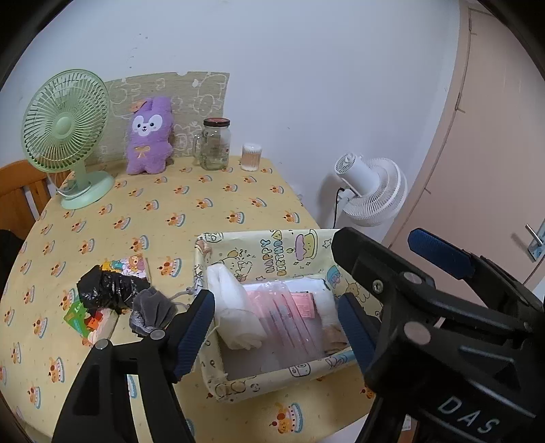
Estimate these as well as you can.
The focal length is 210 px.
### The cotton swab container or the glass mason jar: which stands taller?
glass mason jar

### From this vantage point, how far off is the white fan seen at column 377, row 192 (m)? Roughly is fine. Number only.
0.66

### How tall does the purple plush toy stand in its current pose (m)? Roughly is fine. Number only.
0.19

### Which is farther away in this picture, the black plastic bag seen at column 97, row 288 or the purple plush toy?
purple plush toy

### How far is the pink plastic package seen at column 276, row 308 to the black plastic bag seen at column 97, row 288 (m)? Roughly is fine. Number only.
0.22

